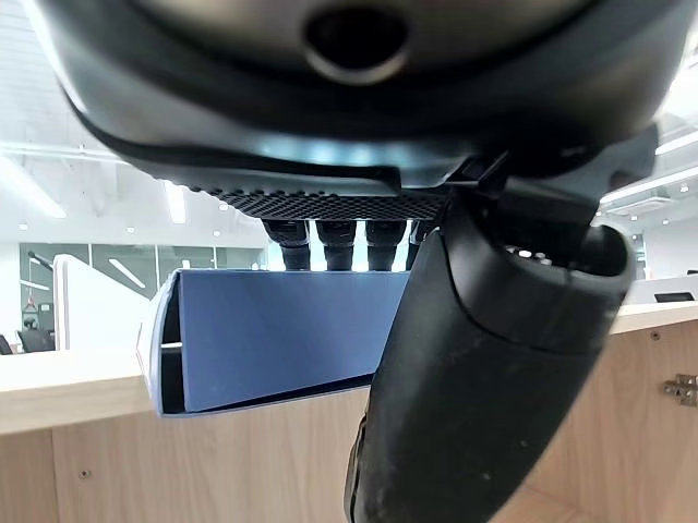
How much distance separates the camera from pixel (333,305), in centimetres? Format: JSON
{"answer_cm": 12.6}
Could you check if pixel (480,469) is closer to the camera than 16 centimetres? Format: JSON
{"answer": true}
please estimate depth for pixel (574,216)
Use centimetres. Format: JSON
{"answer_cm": 5.6}
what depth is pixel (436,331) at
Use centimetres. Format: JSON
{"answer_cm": 6.4}
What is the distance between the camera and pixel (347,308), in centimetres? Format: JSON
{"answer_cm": 12.8}
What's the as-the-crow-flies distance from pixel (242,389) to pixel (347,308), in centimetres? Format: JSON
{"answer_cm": 4.6}
